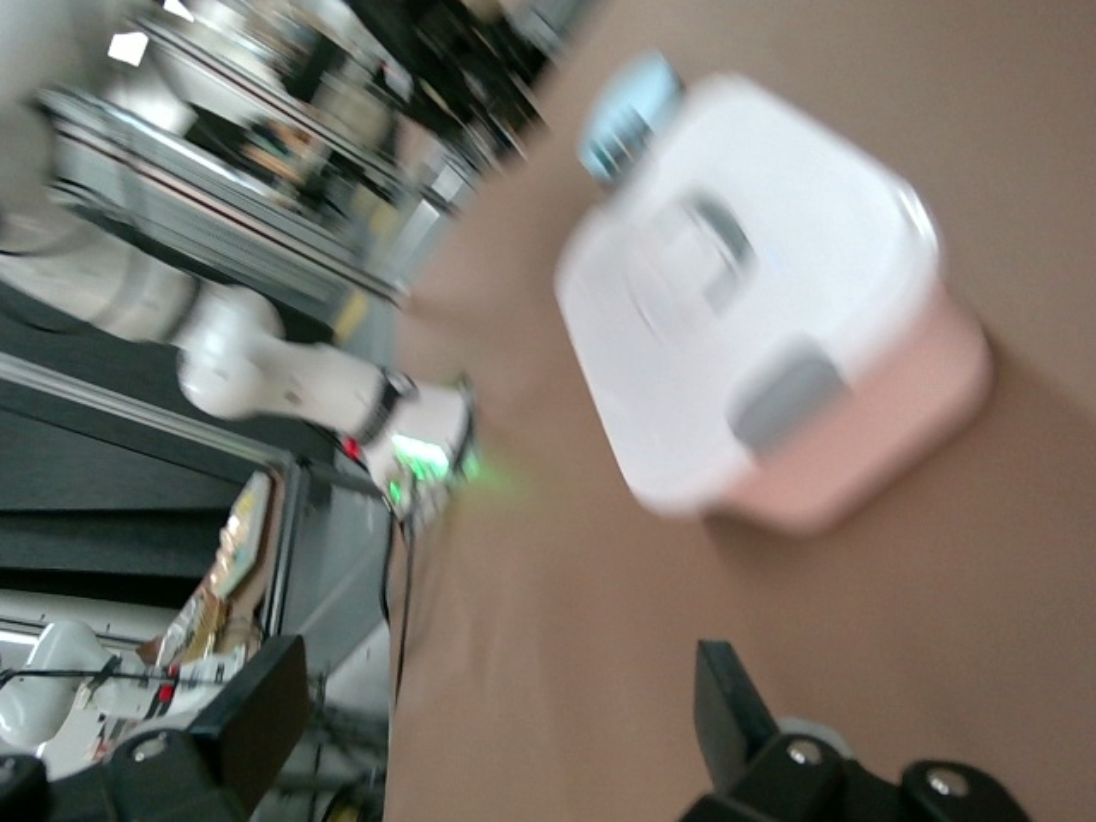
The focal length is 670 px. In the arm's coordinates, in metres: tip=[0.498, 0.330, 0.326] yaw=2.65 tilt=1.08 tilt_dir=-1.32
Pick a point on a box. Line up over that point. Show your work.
Box: at (754, 360)
Where the gripper would land: (1041, 748)
Error right in the image ≈ -0.024 m
Error up in the image ≈ 0.200 m
Image right, in the arm's axes = (cos(yaw), sin(yaw)) = (cos(2.65), sin(2.65)) = (-0.882, 0.472)
Image up, in the arm's axes = (-sin(yaw), cos(yaw)) = (-0.472, -0.882)
Move = error right × image right + error up × image up = -0.024 × (-0.882, 0.472) + 0.200 × (-0.472, -0.882) = (-0.073, -0.188) m
New position = tip + move = (0.498, 0.330) + (-0.073, -0.188) = (0.425, 0.142) m
Length of the move = √((-0.073)² + (-0.188)²) = 0.202 m
Lined up already (within 0.02 m)? 0.202 ≥ 0.02, so no
